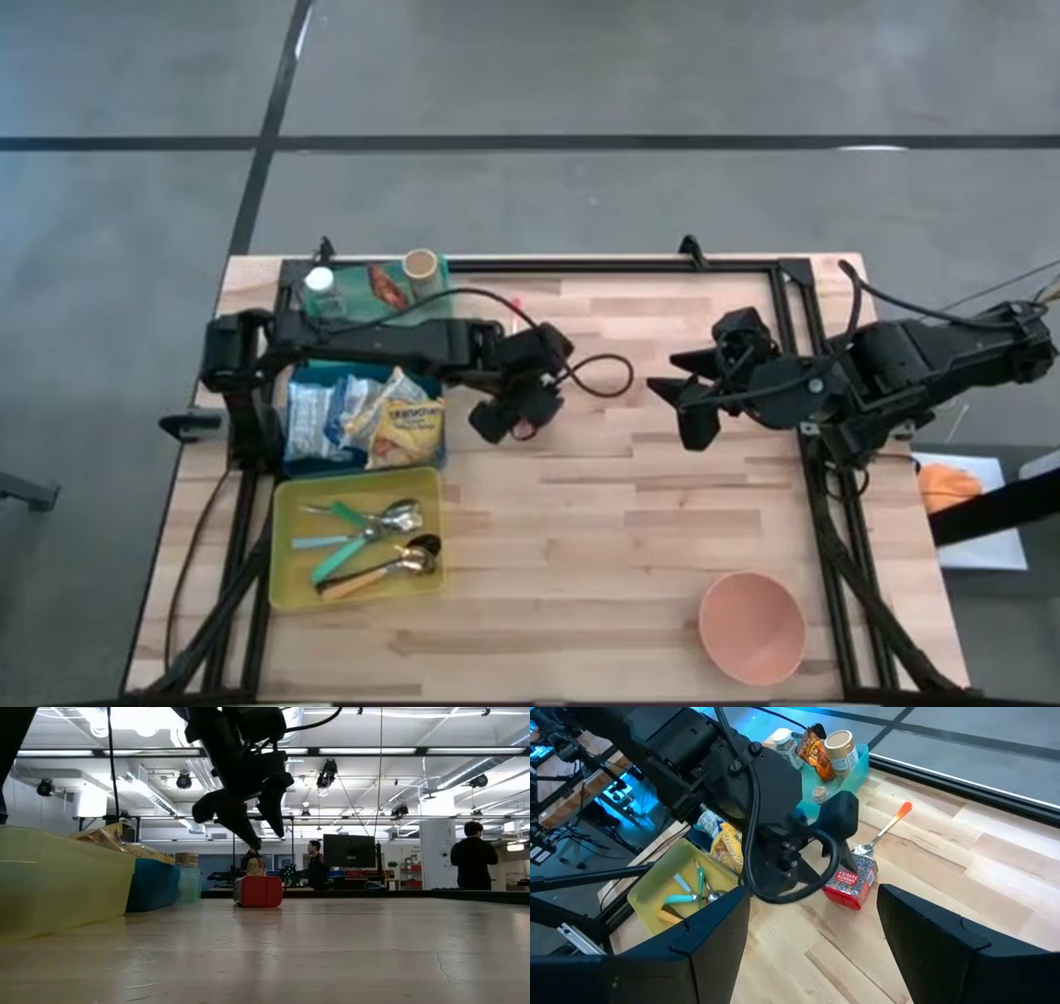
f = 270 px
remaining stroke from the jaw tips to the orange-handled spoon at pixel (885, 830) = 405 millimeters.
the orange-handled spoon at pixel (885, 830) lateral position vs fingertips = Right: 165 millimeters.
